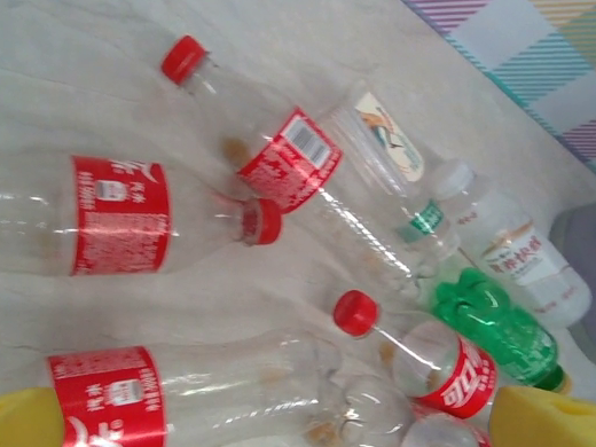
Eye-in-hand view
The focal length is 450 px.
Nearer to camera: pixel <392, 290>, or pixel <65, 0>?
pixel <65, 0>
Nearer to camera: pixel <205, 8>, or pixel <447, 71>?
pixel <205, 8>
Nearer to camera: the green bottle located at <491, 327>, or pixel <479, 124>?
green bottle located at <491, 327>
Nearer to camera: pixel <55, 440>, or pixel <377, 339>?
pixel <55, 440>
